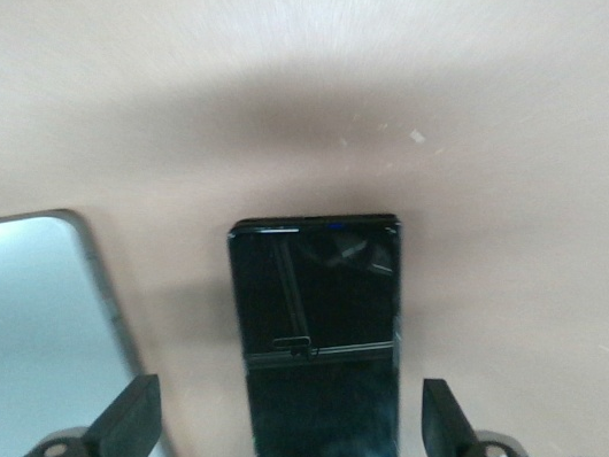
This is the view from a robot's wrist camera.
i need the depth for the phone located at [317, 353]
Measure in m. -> 0.196 m
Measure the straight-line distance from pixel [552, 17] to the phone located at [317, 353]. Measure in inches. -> 6.3 in
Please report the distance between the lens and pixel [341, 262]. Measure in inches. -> 7.1 in
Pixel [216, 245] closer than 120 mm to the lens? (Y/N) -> N
